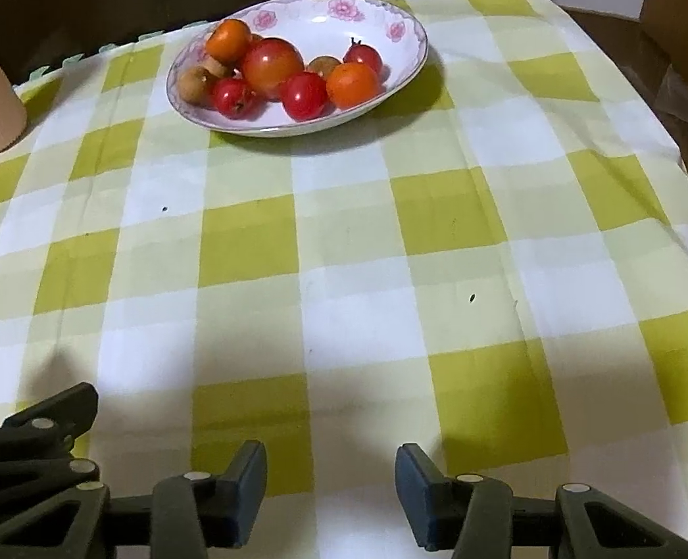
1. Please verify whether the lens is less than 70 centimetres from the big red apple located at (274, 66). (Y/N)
Y.
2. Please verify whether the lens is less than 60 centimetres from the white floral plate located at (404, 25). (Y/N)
Y.
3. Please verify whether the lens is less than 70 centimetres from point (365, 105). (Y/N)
Y.
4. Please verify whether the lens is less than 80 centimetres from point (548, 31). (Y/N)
Y.
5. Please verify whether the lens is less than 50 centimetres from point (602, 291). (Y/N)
Y.
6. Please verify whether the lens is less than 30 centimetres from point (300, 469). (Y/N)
Y.
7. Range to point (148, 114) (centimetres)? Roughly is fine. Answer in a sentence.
It's 35 centimetres away.
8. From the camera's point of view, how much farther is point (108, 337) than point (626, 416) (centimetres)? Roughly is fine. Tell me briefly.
Close to 5 centimetres.
